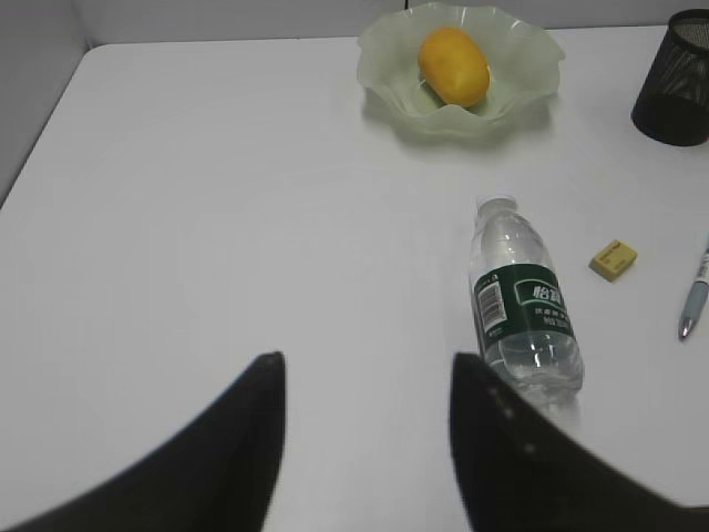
how much do we shift the wrist sideways to center the fingers on the blue pen
25.1 cm right.

To center the gripper on the bottle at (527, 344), go left or right?
Right.

which way to nudge the arm for the yellow eraser, left or right
Right.

